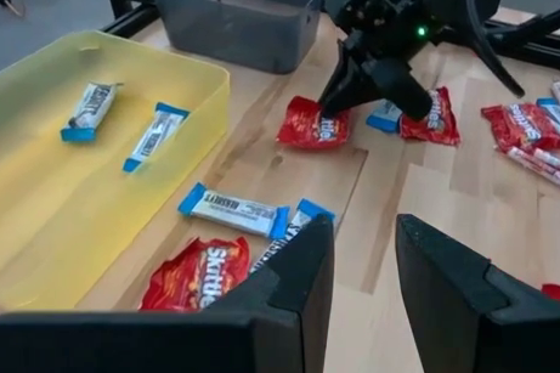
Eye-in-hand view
1. Verify: TCP axis passes within 2 inches of the red packet at <436, 129>.
no
2. left/right distance from the fingertips to the yellow tray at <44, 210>
[inches]
left by 10.0
3. Along the approach axis only, how far from the fingertips to the red packet at <436, 129>, in inches? Digits only.
13.0
